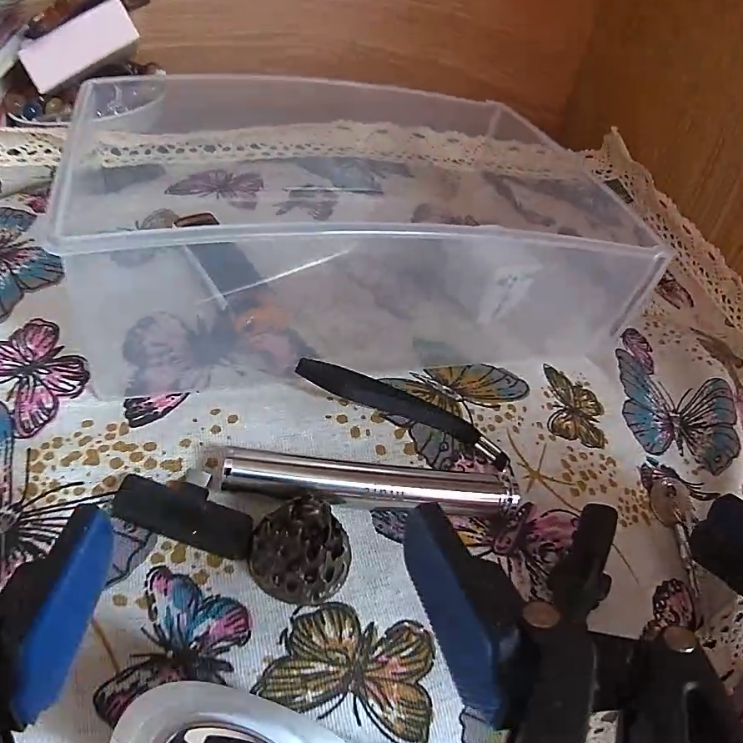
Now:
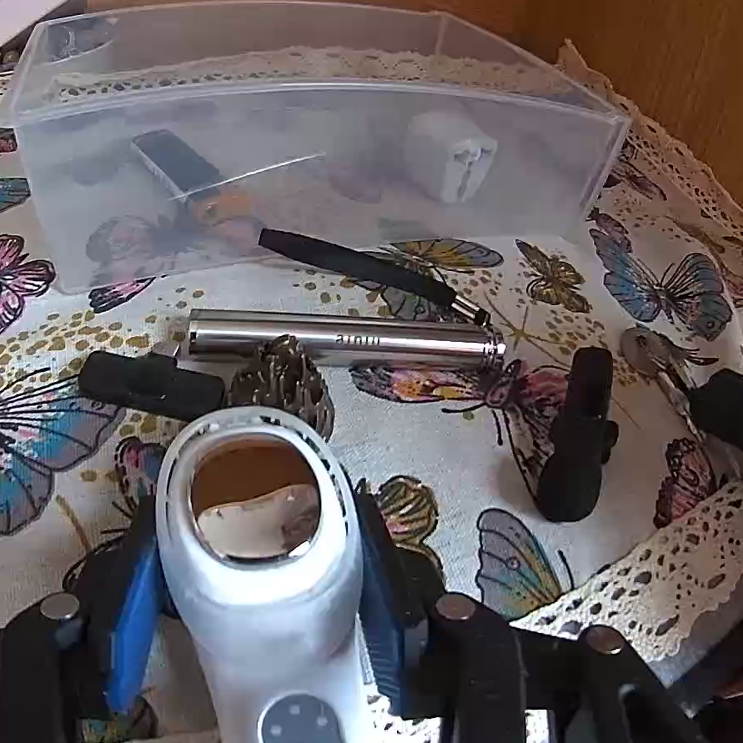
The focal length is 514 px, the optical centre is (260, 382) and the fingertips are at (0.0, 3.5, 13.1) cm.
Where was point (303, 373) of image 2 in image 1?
[328, 535]
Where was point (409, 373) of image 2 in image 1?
[426, 516]
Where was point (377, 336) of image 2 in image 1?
[400, 485]
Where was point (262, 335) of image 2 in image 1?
[292, 480]
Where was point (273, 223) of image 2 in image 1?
[311, 340]
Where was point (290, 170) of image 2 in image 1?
[331, 272]
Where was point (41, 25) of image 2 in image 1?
[88, 84]
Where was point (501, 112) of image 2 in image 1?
[547, 245]
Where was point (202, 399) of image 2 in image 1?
[231, 535]
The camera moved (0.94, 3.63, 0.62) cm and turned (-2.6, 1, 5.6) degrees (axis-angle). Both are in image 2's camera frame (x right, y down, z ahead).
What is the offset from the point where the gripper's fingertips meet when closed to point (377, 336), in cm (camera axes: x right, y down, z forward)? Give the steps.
In image 1: (400, 485)
Lens distortion: small
Without the rotation = (400, 485) rotated by (2.6, -1, -5.6) degrees = (398, 447)
Shift in y = 447 - 336 = 111 px
Pixels from centre = 447 - 382 = 65 px
Depth = (focal length × move down - pixels from centre × move ahead) / shift = (514 × 3.63 - 65 × 0.62) / 111 = (1865.82 - 40.3) / 111 = 1825.52 / 111 = 16.4 cm
Right of the camera = (x - centre x) × depth / focal length = (377 - 260) × 16.4 / 514 = 3.7 cm
Down from the camera = (y - centre y) × depth / focal length = (336 - 382) × 16.4 / 514 = -1.5 cm
Offset = (right, down, depth) - fingertips = (3.7, -1.5, 16.4) - (0.0, 3.5, 13.1) = (3.7, -5.0, 3.3) cm
Is that point where the fingertips would close? no
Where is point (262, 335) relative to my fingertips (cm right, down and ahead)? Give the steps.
In image 1: (292, 480)
Lens distortion: small
Without the rotation = (292, 480) rotated by (2.6, -1, -5.6) degrees = (291, 453)
Shift in y = 453 - 335 = 118 px
Pixels from centre = 453 - 382 = 71 px
Depth = (focal length × move down - pixels from centre × move ahead) / shift = (514 × 3.63 - 71 × 0.62) / 118 = (1865.82 - 44.02) / 118 = 1821.8 / 118 = 15.4 cm
Right of the camera = (x - centre x) × depth / focal length = (262 - 260) × 15.4 / 514 = 0.1 cm
Down from the camera = (y - centre y) × depth / focal length = (335 - 382) × 15.4 / 514 = -1.4 cm
Offset = (right, down, depth) - fingertips = (0.1, -1.4, 15.4) - (0.0, 3.5, 13.1) = (0.1, -4.9, 2.3) cm
Is that point where the fingertips would close? no
